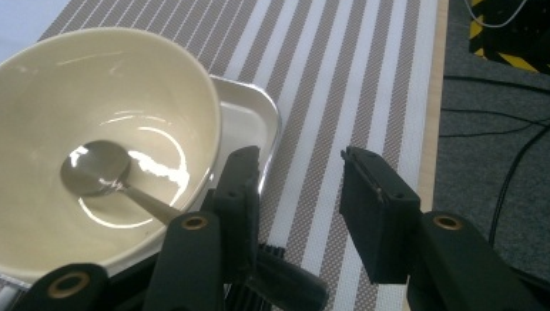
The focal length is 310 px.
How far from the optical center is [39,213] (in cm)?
15.7

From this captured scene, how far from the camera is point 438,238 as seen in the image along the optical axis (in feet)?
0.21

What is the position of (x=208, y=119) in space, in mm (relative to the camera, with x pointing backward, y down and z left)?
(-155, -18, 33)

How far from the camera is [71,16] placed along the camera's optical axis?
0.25m

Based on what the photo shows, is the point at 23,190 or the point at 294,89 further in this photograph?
the point at 294,89

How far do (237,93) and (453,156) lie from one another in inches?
35.95

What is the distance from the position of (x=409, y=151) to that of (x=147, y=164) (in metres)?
0.17

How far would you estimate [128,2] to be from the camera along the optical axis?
0.26 metres

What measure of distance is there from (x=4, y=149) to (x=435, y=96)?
272mm

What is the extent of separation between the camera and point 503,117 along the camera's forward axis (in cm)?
99.4

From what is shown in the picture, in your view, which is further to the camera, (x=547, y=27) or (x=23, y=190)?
(x=547, y=27)

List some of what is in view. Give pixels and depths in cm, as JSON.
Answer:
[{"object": "small metal tray", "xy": [248, 113], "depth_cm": 21.7}, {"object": "cream bowl", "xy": [50, 86], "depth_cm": 16.3}, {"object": "metal spoon", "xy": [97, 167], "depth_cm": 17.4}]

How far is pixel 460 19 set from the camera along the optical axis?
1.16 meters

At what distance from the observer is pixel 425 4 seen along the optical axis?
270 mm

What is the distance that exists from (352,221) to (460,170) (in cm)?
97.4

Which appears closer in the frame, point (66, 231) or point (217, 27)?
point (66, 231)

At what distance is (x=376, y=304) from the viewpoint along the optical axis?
175mm

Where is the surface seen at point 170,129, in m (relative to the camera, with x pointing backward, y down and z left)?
(-0.192, -0.016, 0.065)
